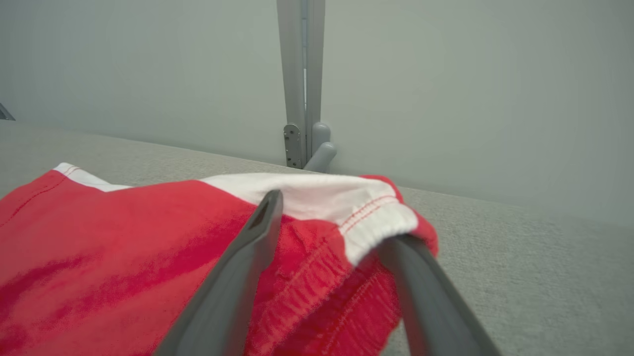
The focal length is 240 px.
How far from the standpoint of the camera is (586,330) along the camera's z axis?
118 mm

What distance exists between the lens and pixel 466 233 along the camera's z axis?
16.1cm

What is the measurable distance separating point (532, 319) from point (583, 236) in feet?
0.288

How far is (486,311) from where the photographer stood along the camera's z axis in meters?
0.125

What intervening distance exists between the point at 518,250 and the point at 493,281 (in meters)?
0.033

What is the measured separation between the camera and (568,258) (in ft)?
0.484

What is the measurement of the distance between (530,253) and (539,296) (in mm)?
29

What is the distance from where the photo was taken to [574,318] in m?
0.122

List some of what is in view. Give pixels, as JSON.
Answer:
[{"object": "garment", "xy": [123, 247]}, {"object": "grey metal post", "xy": [298, 84]}]

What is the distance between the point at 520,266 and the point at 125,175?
0.281 meters

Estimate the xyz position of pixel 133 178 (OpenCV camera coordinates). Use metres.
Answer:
(-0.141, 0.000, 0.185)

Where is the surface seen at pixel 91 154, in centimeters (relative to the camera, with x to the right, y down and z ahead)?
(-20.0, -2.2, 21.0)

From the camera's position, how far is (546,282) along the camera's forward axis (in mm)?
137

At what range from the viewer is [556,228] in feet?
0.539

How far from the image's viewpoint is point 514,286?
134 millimetres
